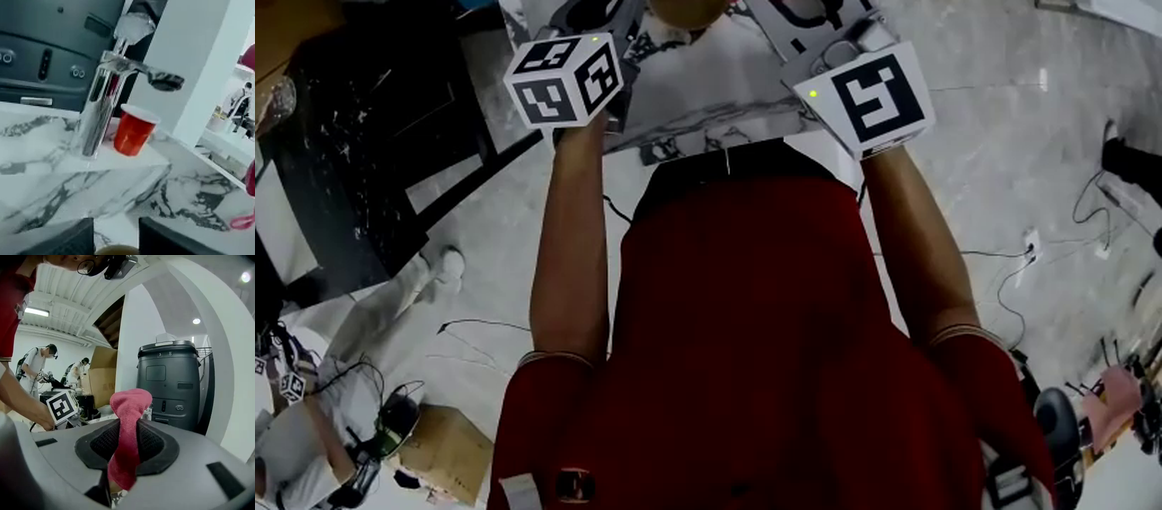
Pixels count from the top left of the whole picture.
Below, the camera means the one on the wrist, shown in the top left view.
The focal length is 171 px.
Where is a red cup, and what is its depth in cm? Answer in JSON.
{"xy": [134, 129], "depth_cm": 27.8}
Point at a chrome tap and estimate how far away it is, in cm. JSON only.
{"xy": [97, 104], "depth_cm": 21.8}
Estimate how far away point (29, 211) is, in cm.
20.1
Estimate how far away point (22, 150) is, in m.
0.206
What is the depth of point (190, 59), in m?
0.452
